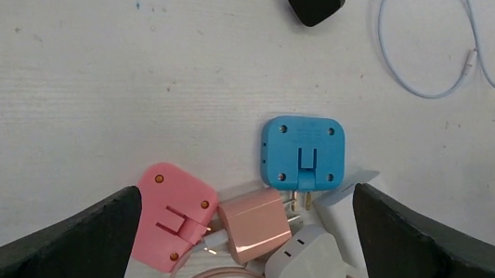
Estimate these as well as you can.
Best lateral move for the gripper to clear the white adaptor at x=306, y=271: left.
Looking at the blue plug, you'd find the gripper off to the left in this shot.
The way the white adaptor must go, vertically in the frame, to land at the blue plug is up.
